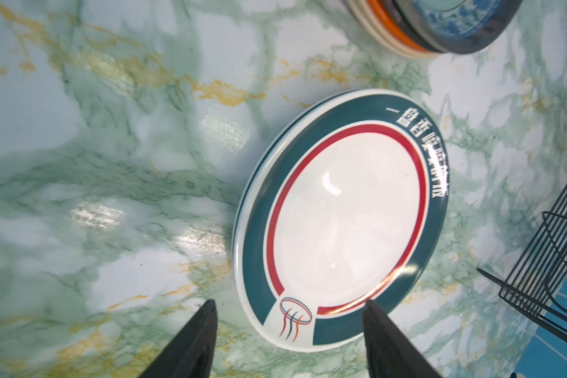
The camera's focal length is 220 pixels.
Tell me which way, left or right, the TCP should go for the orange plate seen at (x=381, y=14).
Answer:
right
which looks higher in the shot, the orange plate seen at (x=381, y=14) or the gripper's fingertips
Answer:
the orange plate seen at (x=381, y=14)
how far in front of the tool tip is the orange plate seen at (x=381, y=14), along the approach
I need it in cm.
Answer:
7.0 cm
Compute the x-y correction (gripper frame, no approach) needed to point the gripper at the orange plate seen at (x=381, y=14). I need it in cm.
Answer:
right 4.7 cm, then up 10.9 cm
